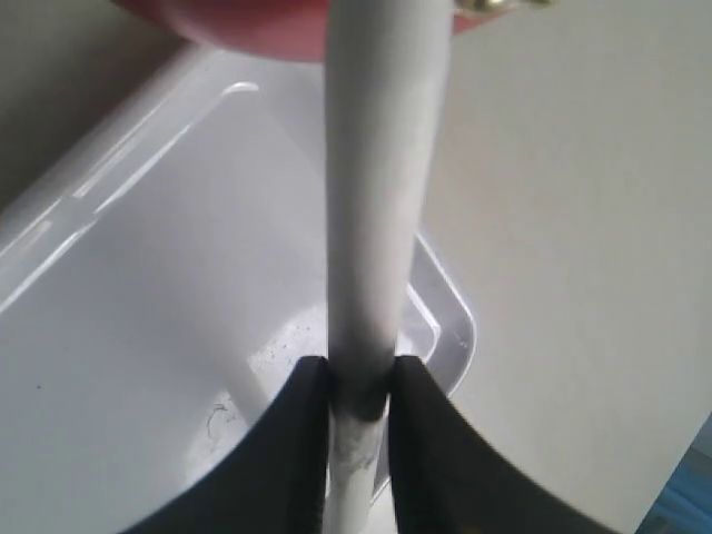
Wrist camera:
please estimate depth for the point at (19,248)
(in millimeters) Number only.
127
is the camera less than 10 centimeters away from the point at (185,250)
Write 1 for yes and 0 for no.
0
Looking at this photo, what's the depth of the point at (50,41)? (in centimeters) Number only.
12.2
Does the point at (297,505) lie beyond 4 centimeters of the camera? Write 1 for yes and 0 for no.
1
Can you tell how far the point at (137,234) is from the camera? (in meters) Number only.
0.145
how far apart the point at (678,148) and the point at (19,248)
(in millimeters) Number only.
343
